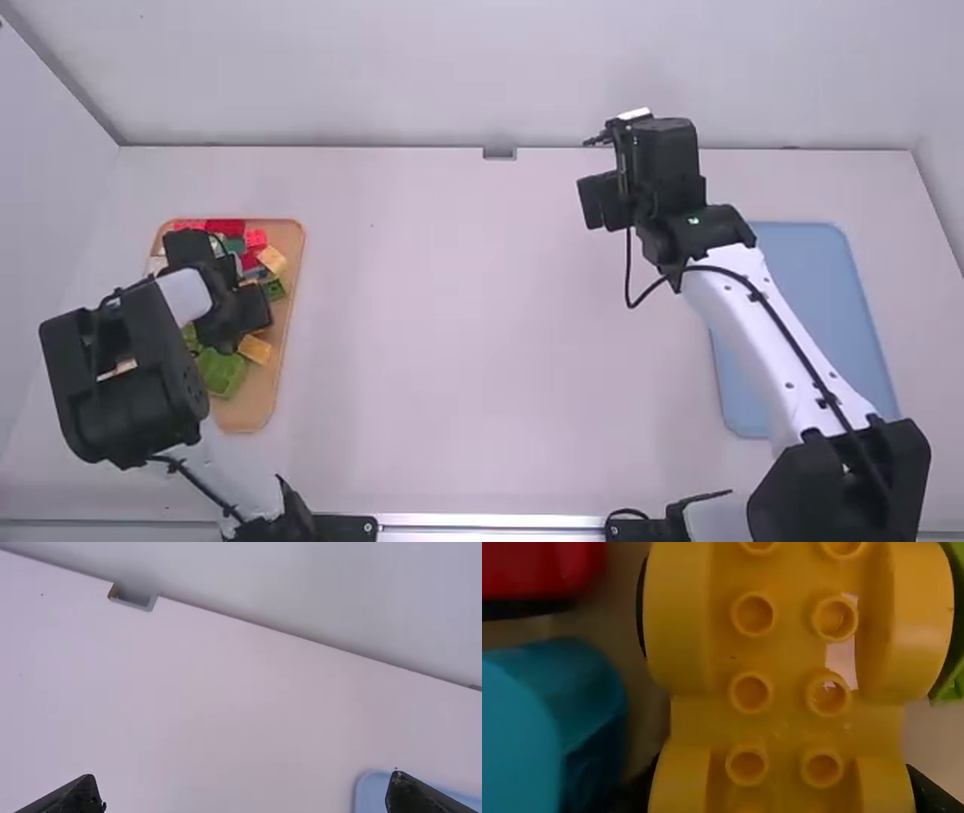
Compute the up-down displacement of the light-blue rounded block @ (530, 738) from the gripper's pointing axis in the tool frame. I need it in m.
0.031 up

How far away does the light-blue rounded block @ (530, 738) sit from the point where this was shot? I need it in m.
0.065

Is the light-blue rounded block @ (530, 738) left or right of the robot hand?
left

